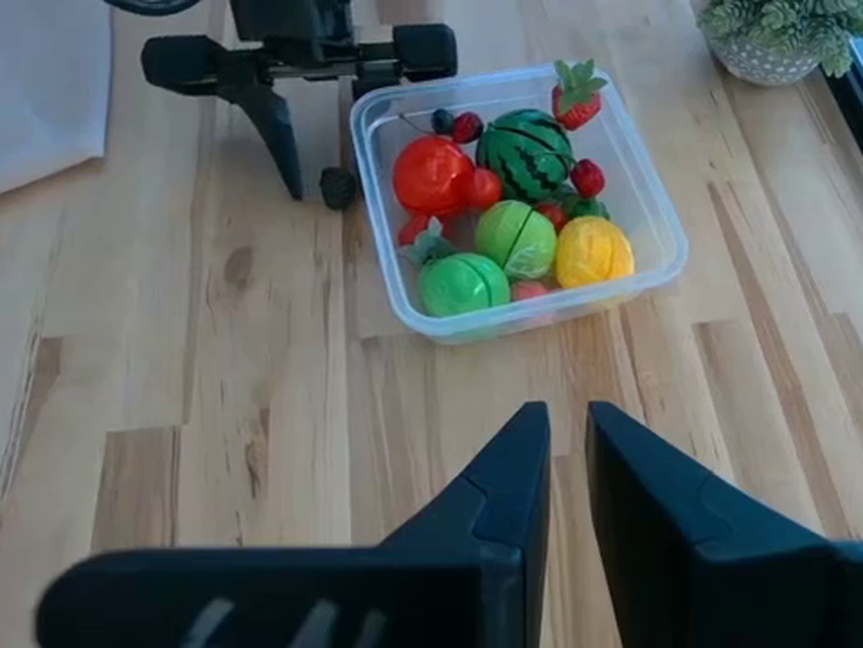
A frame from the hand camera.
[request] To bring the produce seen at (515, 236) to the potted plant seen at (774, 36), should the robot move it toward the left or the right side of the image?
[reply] right
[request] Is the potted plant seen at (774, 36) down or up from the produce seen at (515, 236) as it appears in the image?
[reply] up
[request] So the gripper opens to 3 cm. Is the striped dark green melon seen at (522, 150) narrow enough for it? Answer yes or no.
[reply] no
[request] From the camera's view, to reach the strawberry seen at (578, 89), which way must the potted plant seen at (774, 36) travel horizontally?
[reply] left
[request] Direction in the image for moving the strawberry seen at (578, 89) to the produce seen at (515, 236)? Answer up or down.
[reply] down
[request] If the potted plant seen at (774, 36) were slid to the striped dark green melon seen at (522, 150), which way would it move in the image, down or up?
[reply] down
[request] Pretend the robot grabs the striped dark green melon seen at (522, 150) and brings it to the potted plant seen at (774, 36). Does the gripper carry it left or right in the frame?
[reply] right
